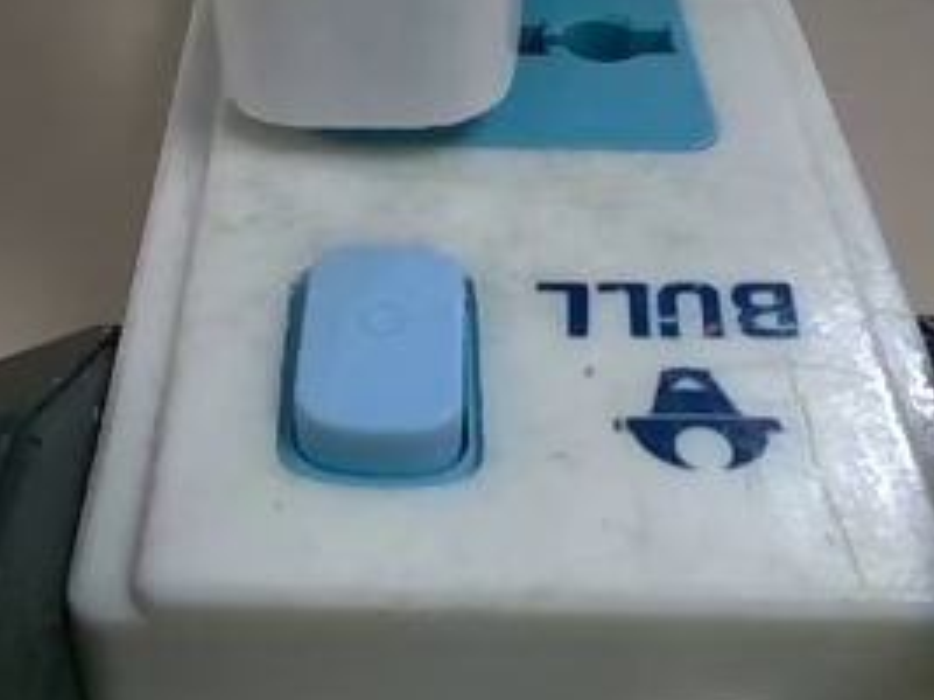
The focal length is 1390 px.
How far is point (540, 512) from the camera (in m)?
0.085
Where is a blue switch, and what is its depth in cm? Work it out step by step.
Position in the image: (383, 397)
Opposite edges: (288, 364), (473, 364)
Span in pixels = 473 − 288 = 185 px
Real span ≈ 1.2 cm
Depth = focal length × real span / span in pixels = 1390 × 1.2 / 185 = 9.0 cm
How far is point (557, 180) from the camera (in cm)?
10.7
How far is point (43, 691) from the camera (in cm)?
7.7
